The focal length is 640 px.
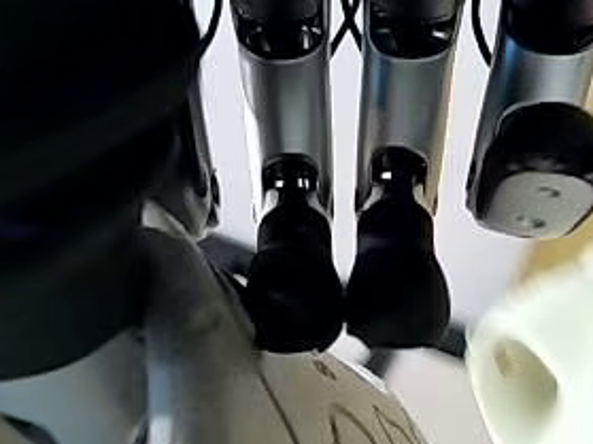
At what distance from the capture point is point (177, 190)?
10.6 centimetres

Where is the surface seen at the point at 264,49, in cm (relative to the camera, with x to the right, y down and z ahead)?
(-0.6, -3.2, 12.0)

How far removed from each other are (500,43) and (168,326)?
0.07 m

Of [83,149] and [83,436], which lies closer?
[83,149]

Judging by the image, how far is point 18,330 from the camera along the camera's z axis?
0.226 ft

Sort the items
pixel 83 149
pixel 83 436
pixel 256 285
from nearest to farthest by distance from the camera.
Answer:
pixel 83 149 → pixel 83 436 → pixel 256 285

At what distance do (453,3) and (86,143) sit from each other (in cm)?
7.8

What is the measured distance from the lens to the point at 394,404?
12.4 cm

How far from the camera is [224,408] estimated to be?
0.258 feet

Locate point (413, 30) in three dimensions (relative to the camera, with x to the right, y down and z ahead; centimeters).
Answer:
(2.1, -3.4, 11.4)

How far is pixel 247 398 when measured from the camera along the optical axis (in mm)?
84

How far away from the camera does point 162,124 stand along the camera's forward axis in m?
0.07

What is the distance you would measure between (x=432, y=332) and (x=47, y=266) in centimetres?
7.9

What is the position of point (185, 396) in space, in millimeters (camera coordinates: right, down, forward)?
(-13, 20, 76)

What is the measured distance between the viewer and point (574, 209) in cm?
11.2

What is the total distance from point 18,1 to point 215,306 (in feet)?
0.17

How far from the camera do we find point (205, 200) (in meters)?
0.12

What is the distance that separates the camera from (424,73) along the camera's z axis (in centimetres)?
12.0

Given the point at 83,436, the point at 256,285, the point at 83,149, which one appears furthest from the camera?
the point at 256,285

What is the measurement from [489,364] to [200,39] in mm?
346

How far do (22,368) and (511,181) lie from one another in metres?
0.08
